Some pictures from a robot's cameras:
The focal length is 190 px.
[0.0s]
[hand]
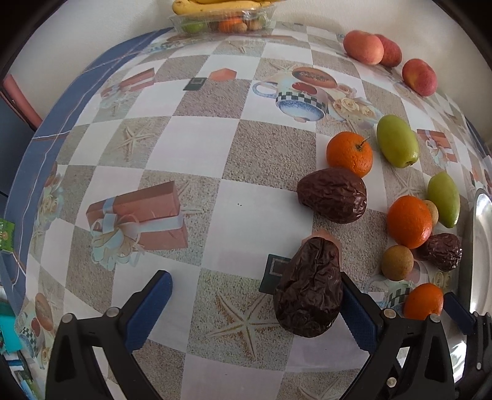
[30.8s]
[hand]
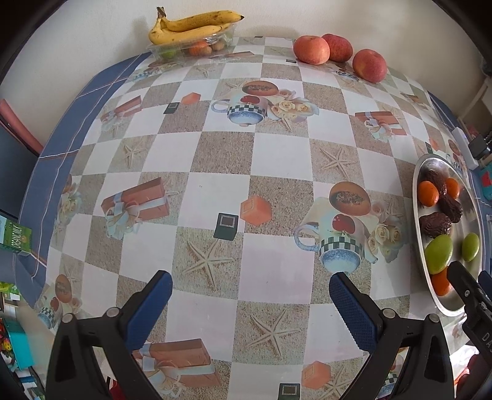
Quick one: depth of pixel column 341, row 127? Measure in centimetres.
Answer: 21.4 centimetres
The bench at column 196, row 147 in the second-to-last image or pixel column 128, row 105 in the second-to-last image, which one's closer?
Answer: the bench at column 196, row 147 in the second-to-last image
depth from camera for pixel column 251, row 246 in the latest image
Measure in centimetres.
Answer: 17.2 centimetres
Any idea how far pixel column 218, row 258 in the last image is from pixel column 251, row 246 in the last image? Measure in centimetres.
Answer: 3.2 centimetres
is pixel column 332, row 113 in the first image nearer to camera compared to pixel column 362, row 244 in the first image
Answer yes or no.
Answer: no
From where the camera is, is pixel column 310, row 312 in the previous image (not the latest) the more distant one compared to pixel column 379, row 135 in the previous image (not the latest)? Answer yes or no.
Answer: no
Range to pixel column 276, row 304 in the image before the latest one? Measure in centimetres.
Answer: 9.1 centimetres
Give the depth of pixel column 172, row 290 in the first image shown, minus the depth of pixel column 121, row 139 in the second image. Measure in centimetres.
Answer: -11.2 centimetres
